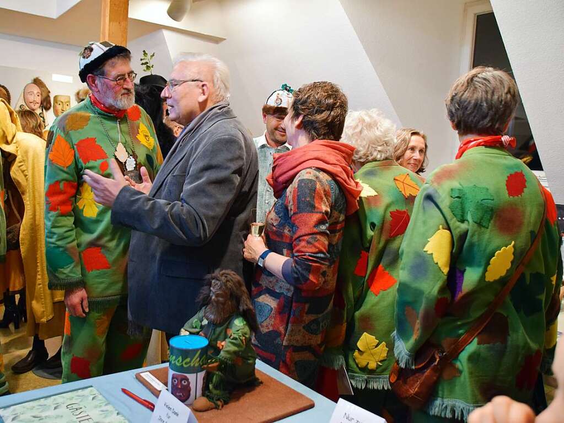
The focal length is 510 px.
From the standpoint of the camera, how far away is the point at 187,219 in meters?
1.46

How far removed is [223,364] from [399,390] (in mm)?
559

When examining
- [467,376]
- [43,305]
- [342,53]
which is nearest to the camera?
[467,376]

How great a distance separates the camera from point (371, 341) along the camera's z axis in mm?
1777

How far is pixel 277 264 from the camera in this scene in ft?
5.04

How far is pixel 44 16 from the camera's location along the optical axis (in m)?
4.16

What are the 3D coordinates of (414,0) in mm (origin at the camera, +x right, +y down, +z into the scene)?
(910, -1453, 3537)

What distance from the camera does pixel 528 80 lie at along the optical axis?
99.2 inches

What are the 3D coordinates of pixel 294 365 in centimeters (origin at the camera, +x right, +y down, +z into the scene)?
(4, 48, 159)

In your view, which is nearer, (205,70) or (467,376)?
(467,376)

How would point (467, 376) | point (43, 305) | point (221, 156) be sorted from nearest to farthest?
point (467, 376)
point (221, 156)
point (43, 305)

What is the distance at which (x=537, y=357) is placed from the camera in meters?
1.37

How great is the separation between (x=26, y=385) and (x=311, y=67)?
9.44 feet

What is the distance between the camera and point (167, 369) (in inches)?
47.8

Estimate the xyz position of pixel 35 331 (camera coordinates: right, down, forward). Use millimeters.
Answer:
(-1451, 708, 3027)

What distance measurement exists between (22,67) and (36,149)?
2353 mm

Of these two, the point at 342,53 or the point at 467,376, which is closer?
the point at 467,376

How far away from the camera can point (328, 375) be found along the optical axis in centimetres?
176

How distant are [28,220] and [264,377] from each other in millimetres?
2302

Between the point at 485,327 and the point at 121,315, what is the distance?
1.41 meters

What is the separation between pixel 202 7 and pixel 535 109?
10.2ft

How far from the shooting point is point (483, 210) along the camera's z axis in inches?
49.7
